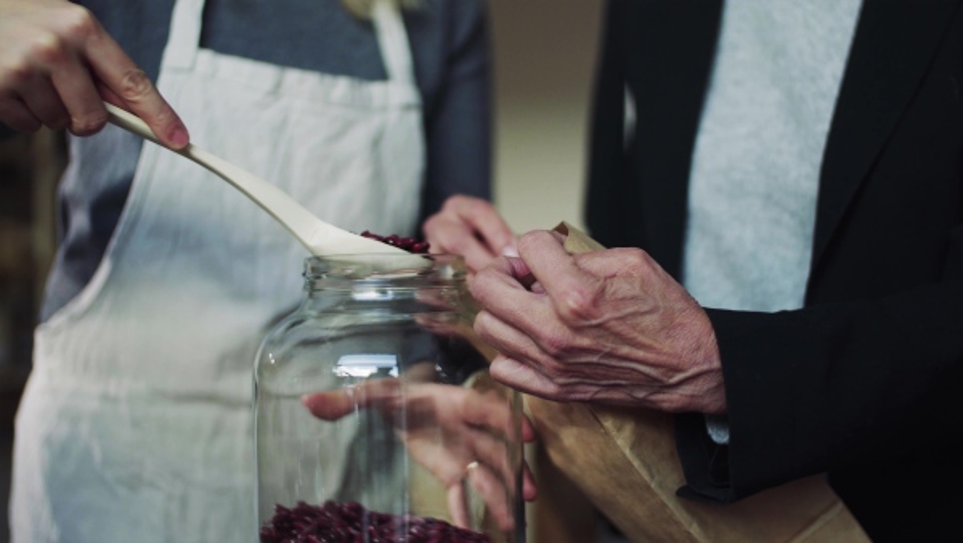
[INFO] true length of the jar rim: 94 millimeters
[INFO] the jar rim depth value: 919 millimeters
[INFO] the wooden spoon distance to camera: 945 millimeters
